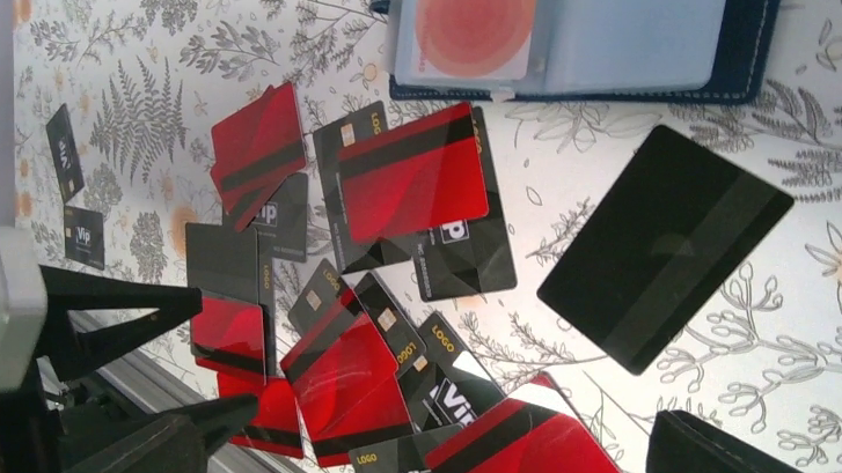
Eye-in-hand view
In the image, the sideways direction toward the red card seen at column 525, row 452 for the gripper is right.
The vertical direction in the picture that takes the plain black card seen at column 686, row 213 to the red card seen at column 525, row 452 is down.
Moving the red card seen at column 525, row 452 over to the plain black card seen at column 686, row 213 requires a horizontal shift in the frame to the right.
